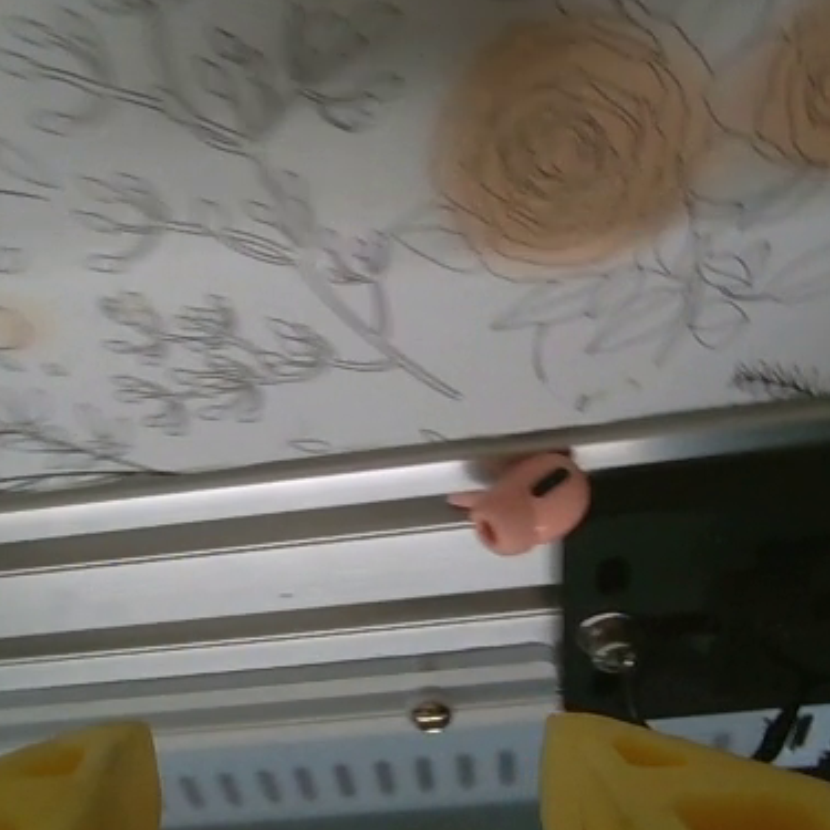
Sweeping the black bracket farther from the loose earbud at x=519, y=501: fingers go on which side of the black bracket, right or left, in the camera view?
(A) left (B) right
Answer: A
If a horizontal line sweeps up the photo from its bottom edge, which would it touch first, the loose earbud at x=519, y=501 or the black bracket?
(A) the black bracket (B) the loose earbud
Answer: A
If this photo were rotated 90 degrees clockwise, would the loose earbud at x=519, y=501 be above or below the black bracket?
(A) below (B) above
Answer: B
